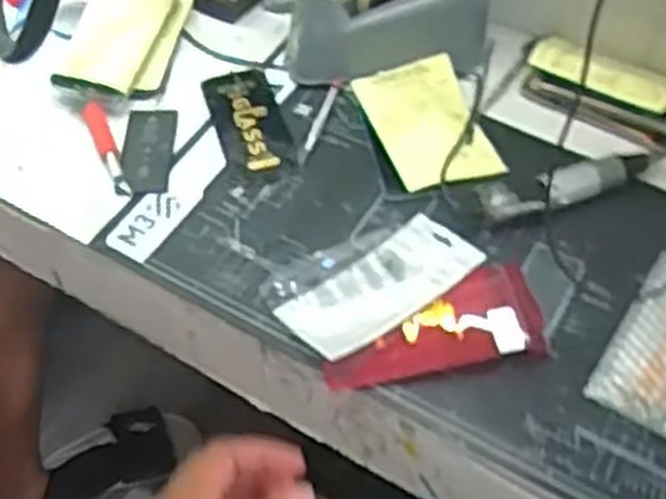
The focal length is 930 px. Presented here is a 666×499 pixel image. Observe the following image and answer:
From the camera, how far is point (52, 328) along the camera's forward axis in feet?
4.753

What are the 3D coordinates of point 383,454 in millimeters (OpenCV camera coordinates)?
(42, 172, 779)

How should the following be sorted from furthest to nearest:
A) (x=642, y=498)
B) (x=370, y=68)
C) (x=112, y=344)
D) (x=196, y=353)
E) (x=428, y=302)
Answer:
1. (x=112, y=344)
2. (x=370, y=68)
3. (x=196, y=353)
4. (x=428, y=302)
5. (x=642, y=498)

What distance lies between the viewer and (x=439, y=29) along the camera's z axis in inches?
36.04

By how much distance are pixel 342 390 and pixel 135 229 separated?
0.772 ft

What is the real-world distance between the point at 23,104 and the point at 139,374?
0.685 m

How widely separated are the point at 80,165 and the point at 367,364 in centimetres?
32.7

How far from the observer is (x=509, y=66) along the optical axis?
0.946 m

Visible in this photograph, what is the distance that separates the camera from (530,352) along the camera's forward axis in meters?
0.750

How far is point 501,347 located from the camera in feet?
2.421

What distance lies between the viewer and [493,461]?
2.307 feet

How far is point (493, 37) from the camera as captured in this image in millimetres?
969

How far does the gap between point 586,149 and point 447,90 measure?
5.69 inches

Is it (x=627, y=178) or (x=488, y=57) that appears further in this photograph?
(x=488, y=57)

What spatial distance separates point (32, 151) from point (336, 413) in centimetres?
37.0

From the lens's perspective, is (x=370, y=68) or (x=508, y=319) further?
(x=370, y=68)

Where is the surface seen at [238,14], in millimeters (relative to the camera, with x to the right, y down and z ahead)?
(-103, -257, 1009)

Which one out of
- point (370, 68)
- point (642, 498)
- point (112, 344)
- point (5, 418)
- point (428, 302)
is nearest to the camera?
point (642, 498)

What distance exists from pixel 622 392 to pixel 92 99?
0.542 metres

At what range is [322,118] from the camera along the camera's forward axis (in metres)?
0.894

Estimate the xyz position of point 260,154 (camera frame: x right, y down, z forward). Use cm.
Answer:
(-6.9, -9.0, 87.4)

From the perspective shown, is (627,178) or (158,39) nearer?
(627,178)

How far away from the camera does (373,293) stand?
2.533 ft
